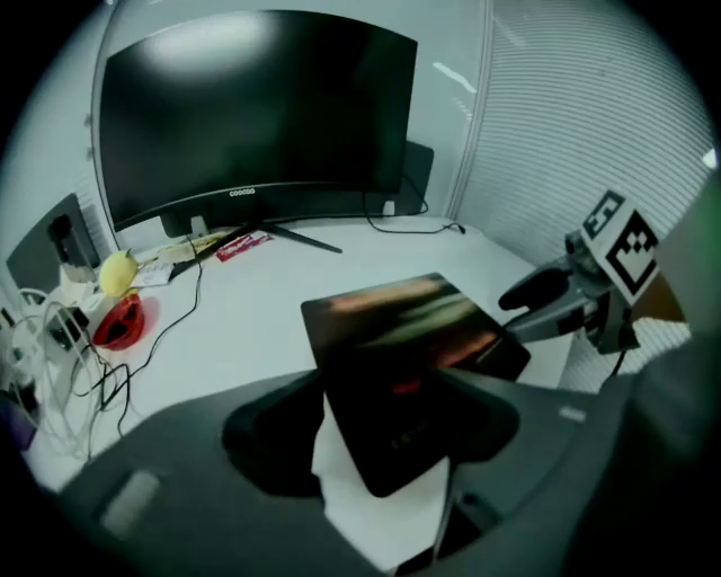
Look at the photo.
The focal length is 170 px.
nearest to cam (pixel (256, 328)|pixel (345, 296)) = Pixel (256, 328)
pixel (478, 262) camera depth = 0.359m
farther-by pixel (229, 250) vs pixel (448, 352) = 0.088m
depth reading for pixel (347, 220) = 0.455m
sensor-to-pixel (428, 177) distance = 0.482m
